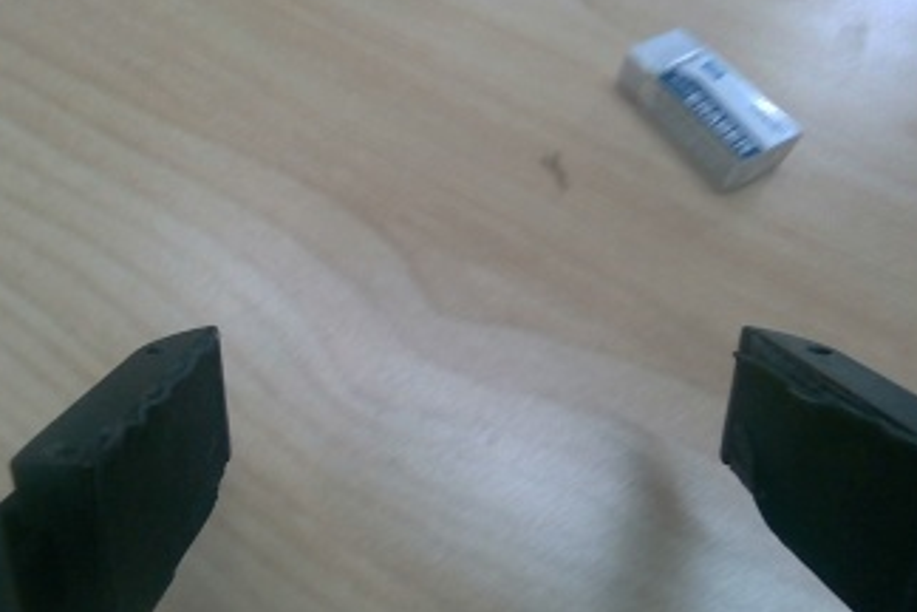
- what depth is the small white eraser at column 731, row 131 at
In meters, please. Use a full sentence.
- The depth of the small white eraser at column 731, row 131 is 0.140 m.
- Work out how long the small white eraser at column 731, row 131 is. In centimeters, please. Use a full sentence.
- The overall length of the small white eraser at column 731, row 131 works out to 4.4 cm.
